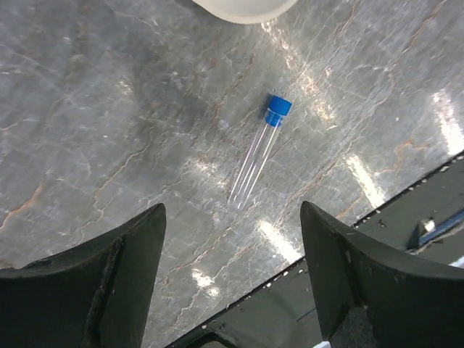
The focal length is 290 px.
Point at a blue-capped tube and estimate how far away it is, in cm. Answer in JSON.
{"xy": [279, 106], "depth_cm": 17.4}
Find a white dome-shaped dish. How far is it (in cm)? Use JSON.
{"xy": [235, 11], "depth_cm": 13.7}
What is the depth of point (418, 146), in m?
0.216
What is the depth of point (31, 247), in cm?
20.1
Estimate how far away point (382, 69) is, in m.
0.184
